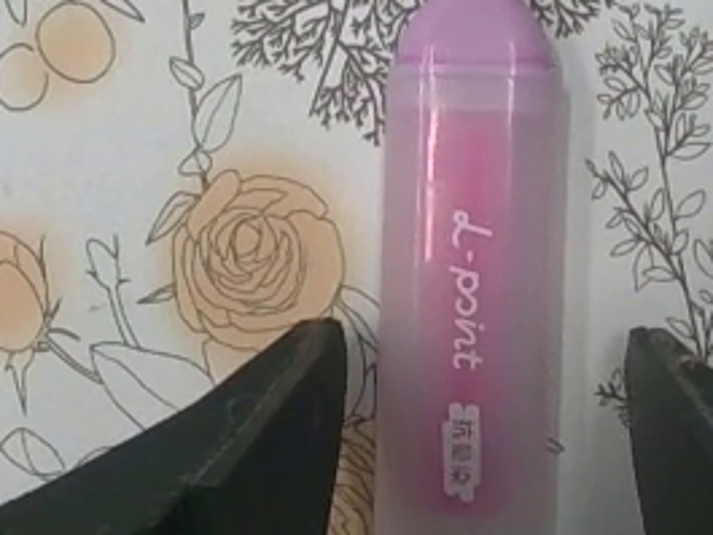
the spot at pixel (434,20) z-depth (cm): 14.4
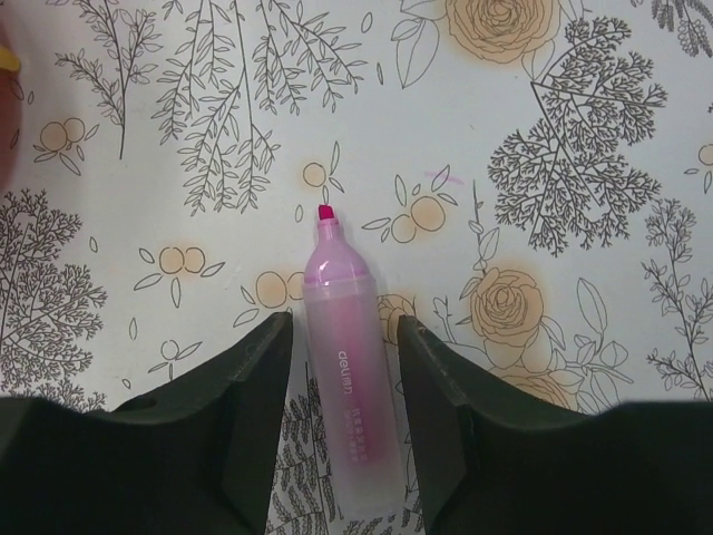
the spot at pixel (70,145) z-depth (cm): 15.3
